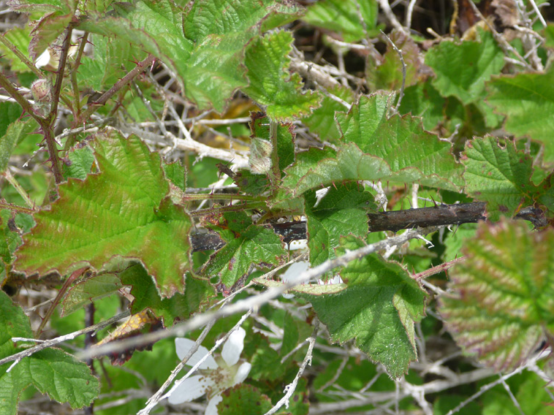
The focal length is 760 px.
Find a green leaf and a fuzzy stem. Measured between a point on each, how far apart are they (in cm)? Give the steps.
Green leaf: pixel (195, 37), depth ≈ 28.6 cm
Fuzzy stem: pixel (117, 88), depth ≈ 31.6 cm
Difference across the image ≈ 4.0 cm
Depth difference = 31.6 - 28.6 = 3.0 cm
Straight-line distance = √(difference across the image² + depth difference²) = √(4.0² + 3.0²) = 5.0 cm
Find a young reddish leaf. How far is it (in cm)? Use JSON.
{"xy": [113, 220], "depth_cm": 28.4}
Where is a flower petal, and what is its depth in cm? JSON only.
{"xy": [190, 389], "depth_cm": 37.4}
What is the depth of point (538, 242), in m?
0.239
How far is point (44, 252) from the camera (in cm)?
26.9
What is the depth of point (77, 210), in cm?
27.9
